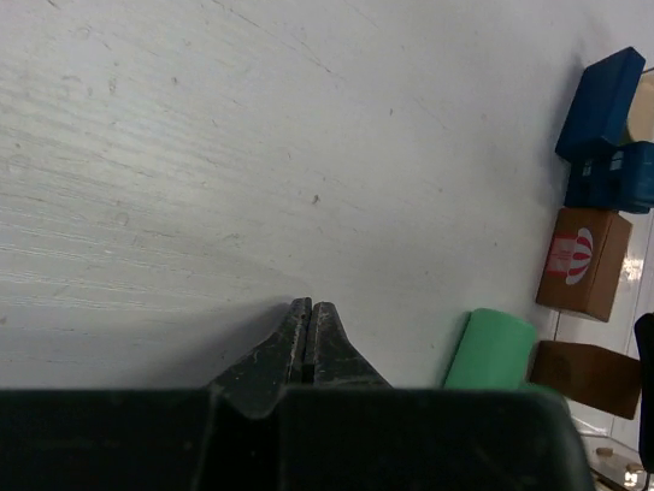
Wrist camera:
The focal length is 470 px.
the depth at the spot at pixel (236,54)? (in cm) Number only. 12.6
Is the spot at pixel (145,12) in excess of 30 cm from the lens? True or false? False
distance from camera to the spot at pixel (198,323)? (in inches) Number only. 5.0
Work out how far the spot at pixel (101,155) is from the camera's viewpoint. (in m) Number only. 0.106
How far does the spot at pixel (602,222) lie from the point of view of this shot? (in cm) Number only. 25.4
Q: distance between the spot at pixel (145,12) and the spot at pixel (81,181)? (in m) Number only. 0.041
